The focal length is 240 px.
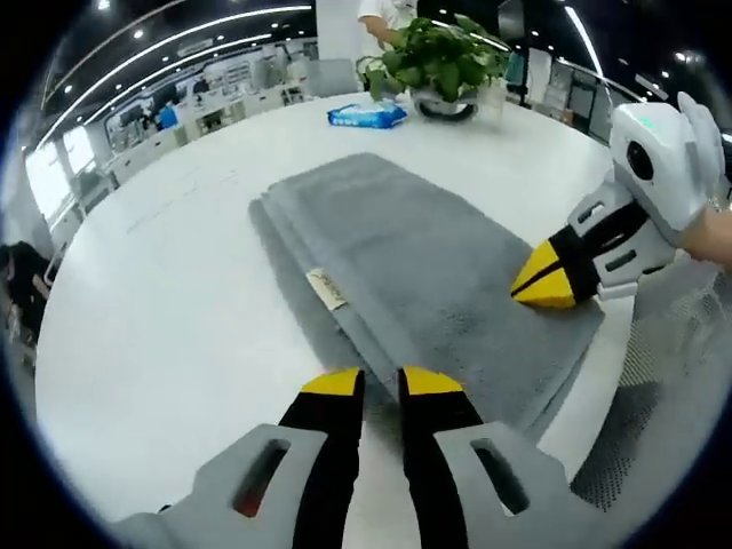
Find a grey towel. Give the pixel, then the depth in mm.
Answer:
[399, 263], 180 mm

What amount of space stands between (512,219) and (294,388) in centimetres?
27.3

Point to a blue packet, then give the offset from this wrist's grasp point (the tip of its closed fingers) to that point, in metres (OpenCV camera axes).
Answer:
[366,114], offset (-0.016, -0.385, 0.340)

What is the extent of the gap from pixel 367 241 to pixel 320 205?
0.260 feet

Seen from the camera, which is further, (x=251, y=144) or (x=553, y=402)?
(x=251, y=144)

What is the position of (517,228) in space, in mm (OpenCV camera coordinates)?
(158, -42, 235)

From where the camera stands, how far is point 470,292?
16.0 cm

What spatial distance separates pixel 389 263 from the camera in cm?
18.1

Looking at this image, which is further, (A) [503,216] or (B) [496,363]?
(A) [503,216]

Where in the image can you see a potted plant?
[442, 57]

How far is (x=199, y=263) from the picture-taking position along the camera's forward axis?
0.207m

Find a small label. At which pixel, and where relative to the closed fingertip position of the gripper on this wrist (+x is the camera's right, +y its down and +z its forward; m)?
(326, 288), offset (-0.032, -0.034, 0.045)

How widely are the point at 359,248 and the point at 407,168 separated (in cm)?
19.3

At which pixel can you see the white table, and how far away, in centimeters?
(173, 309), 16.8 centimeters

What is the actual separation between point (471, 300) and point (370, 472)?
0.127 meters

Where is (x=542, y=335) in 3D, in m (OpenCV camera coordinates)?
(0.114, 0.047, 0.131)

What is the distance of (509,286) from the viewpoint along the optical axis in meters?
0.163

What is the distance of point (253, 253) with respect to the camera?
214 millimetres

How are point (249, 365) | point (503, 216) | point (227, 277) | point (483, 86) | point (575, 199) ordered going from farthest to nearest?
1. point (483, 86)
2. point (575, 199)
3. point (503, 216)
4. point (227, 277)
5. point (249, 365)

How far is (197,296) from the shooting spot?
0.585 feet

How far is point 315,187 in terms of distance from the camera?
0.885ft

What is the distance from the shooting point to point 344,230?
0.688 feet
